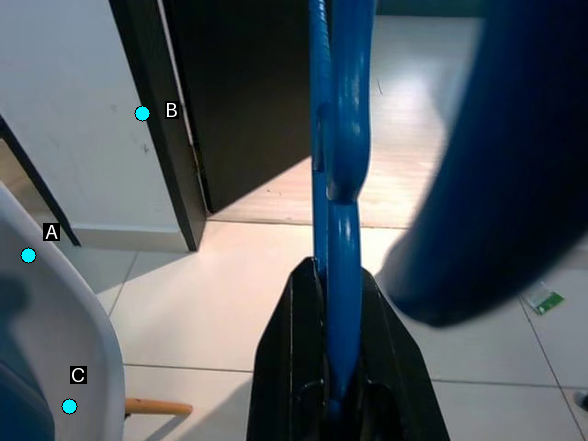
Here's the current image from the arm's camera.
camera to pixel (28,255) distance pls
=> approx. 370 millimetres
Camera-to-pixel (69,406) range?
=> approx. 411 millimetres
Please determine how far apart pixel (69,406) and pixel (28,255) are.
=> approx. 176 millimetres
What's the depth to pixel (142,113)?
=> approx. 836 millimetres
